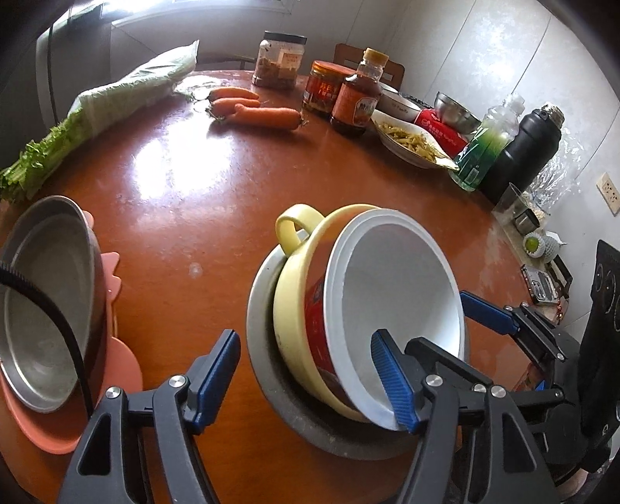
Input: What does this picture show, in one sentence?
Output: It shows black and blue robot grippers over a brown table holding stacked dishes, carrots, a bagged leafy vegetable, jars and bottles.
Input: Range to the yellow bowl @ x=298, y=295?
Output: 8.9 centimeters
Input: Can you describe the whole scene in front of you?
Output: I'm looking at a shiny reddish-brown table with a yellow, handled container and a white-rimmed one stacked in a metal dish near my grippers. A metal bowl sits on the left, with a bagged leafy vegetable and some carrots farther back. Jars, bottles, a dish of food and other items are gathered along the far and right sides.
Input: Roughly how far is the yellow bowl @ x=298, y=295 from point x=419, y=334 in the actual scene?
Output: 9.2 centimeters
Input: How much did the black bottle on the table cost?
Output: I can't tell from the photo.
